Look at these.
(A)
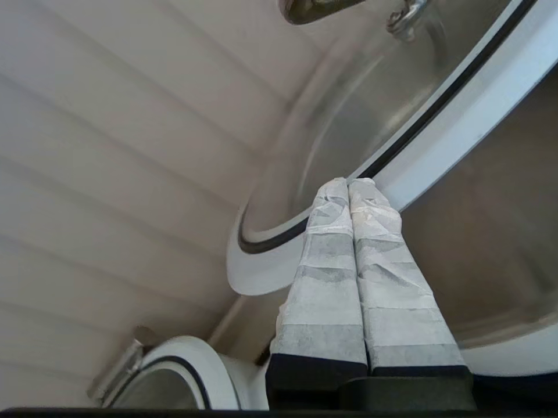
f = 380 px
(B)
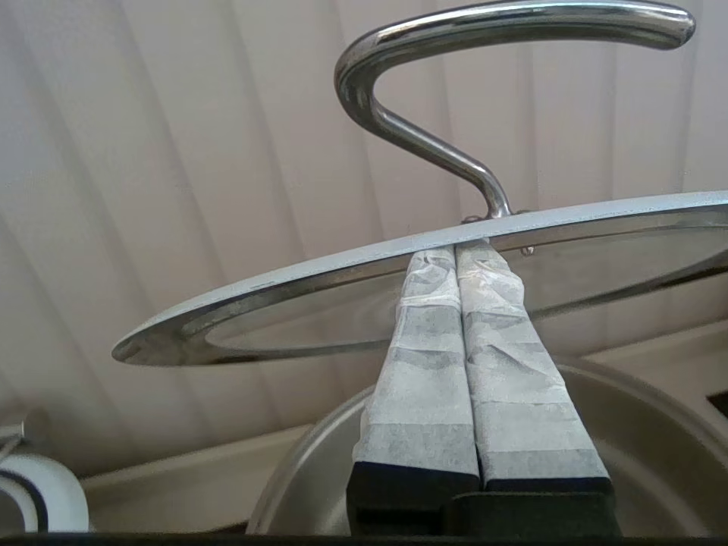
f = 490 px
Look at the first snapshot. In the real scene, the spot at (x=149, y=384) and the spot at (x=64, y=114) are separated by 30.2 cm, point to point.
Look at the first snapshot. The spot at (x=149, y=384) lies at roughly 44.2 cm from the camera.
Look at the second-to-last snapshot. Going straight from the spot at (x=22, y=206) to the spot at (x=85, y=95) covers 13.0 cm.
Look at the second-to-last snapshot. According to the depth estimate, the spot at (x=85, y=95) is 38.5 cm from the camera.
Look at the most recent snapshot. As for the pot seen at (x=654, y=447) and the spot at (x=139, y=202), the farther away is the spot at (x=139, y=202).
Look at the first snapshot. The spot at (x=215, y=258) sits 51.1 cm from the camera.
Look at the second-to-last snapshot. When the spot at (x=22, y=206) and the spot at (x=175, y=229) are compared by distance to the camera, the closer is the spot at (x=22, y=206).
